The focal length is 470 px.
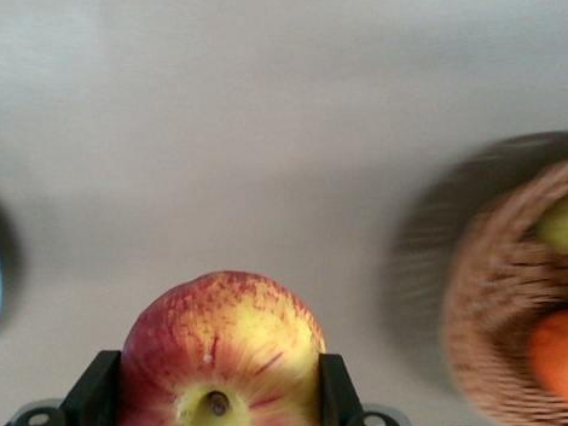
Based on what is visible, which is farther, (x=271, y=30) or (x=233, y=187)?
(x=233, y=187)

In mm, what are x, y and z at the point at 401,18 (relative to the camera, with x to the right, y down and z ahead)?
(80, -133, 326)

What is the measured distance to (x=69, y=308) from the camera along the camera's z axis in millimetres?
377

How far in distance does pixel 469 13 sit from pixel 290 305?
0.902ft

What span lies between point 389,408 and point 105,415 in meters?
0.361

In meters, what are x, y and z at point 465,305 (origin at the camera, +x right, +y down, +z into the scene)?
(0.124, 0.064, 0.330)

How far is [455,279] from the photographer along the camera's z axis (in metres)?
0.330

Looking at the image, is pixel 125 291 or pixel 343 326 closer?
pixel 125 291

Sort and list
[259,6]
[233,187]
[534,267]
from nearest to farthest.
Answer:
[259,6], [233,187], [534,267]

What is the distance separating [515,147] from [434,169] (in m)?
0.062

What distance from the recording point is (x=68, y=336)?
38.6cm

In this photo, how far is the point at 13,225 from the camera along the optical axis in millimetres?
349

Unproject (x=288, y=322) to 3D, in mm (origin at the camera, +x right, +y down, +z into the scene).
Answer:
(1, 33, 143)

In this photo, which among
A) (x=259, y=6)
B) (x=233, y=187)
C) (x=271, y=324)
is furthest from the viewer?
(x=233, y=187)

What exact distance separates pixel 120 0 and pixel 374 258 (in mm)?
268

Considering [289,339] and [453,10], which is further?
[453,10]

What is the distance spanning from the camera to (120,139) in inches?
13.21

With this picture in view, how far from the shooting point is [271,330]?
0.453 feet

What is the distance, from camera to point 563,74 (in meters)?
0.349

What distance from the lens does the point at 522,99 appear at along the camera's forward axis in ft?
1.155

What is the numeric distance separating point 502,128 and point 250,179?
0.190 m

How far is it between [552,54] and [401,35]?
0.360 feet

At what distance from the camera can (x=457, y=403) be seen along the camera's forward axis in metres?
0.444
